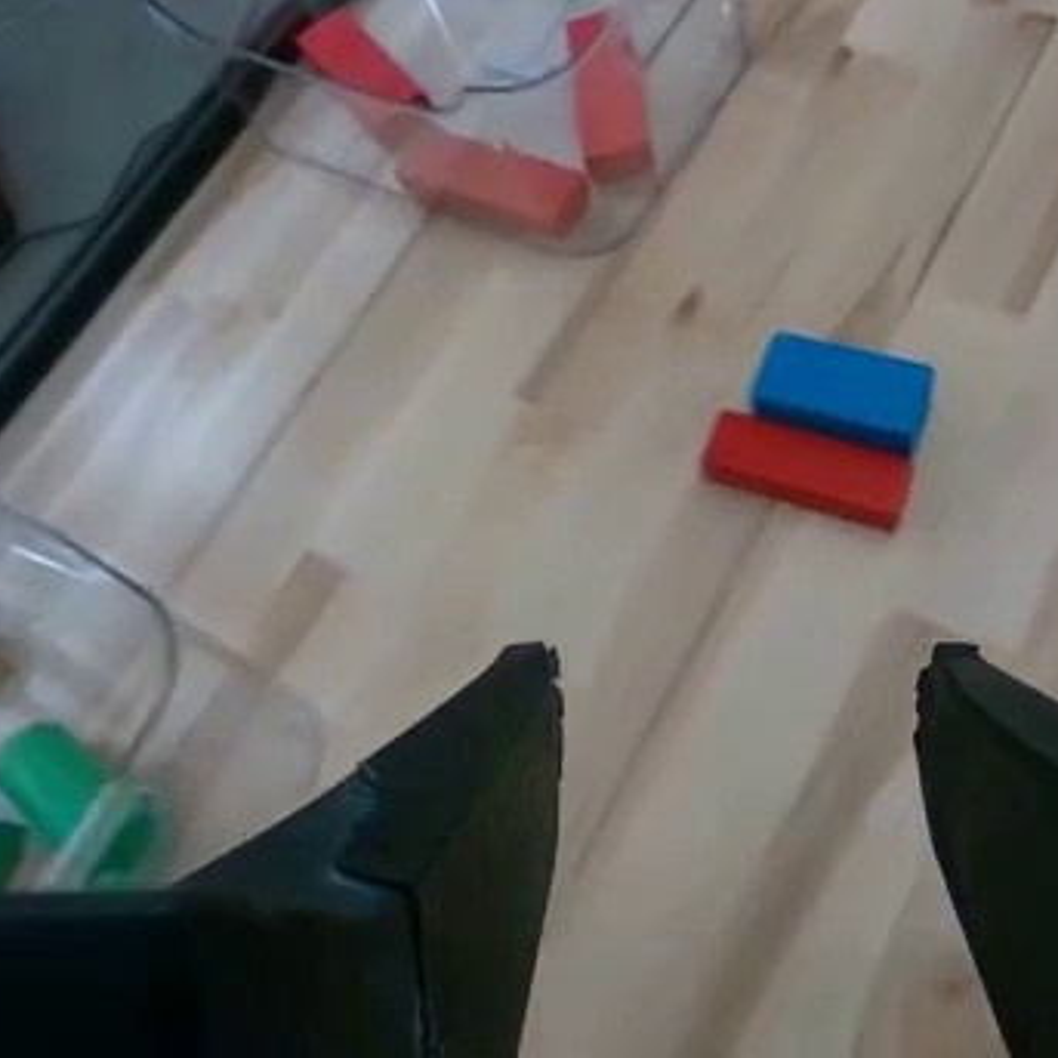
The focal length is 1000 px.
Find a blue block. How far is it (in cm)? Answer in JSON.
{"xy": [831, 390], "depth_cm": 35.7}
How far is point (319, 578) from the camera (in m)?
0.403
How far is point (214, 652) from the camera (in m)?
0.399
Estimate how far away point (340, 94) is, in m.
0.500
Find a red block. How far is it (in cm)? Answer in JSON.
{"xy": [837, 476], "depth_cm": 35.8}
